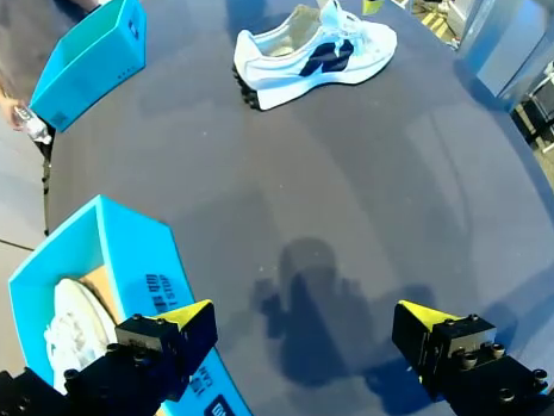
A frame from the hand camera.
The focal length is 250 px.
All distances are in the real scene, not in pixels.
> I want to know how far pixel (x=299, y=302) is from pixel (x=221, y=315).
Straight line: 10.3 centimeters.
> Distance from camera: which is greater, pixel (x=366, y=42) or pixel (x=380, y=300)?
Pixel (x=366, y=42) is the more distant one.
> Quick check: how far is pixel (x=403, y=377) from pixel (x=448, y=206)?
24.2 centimeters
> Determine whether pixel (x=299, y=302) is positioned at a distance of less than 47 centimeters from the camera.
yes
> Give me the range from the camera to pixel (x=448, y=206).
Pixel (x=448, y=206) sits about 29.1 centimeters away.
